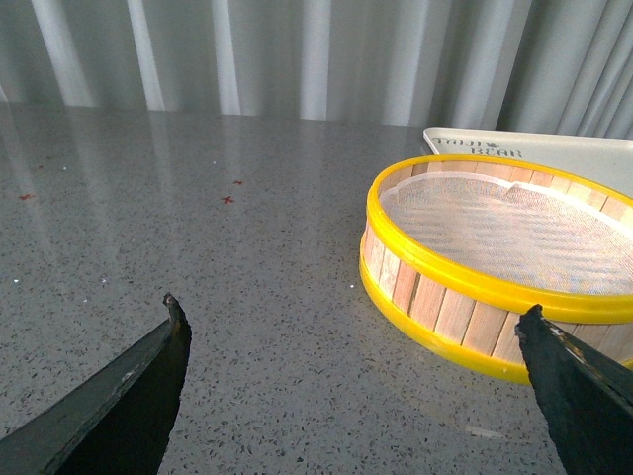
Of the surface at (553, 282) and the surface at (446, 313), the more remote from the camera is the surface at (553, 282).
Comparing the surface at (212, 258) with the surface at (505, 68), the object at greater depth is the surface at (505, 68).
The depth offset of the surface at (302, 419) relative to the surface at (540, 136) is -0.465 m.
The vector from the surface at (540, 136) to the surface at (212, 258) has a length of 0.618 m.
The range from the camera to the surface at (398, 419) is 0.214 m.
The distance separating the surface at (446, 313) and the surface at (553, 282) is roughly 0.102 m.
